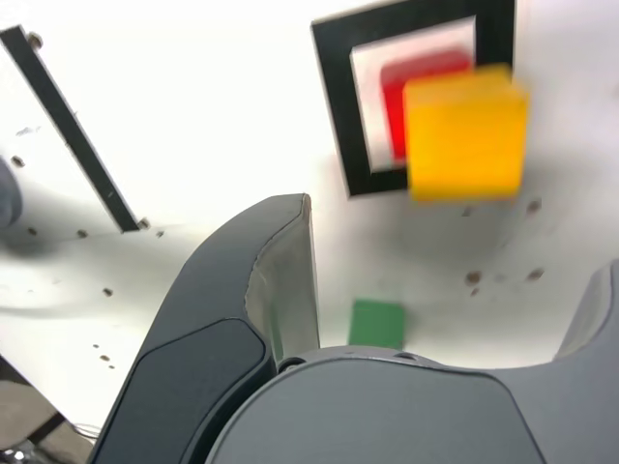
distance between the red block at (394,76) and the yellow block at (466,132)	57 millimetres.
